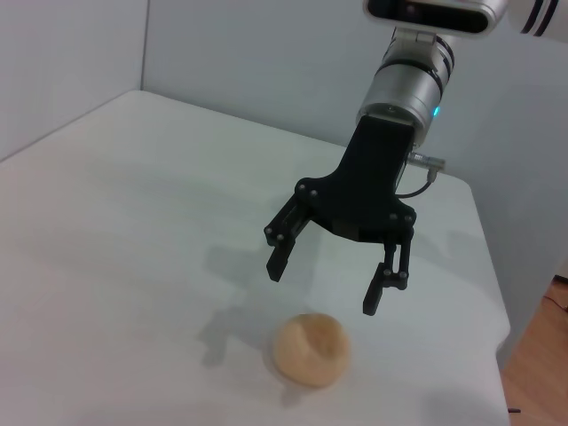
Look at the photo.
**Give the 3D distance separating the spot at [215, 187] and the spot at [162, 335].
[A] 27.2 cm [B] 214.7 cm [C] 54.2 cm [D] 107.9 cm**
A

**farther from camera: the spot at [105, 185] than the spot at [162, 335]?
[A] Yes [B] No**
A

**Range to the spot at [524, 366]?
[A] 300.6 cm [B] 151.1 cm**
B

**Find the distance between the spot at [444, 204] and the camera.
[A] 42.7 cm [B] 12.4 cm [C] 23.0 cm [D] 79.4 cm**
D

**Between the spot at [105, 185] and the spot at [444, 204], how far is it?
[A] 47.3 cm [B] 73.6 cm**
A

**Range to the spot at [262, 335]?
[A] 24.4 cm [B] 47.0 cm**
B

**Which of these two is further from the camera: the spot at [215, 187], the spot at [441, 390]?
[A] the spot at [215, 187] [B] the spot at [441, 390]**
A

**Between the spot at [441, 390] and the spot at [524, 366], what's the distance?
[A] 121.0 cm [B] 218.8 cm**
A

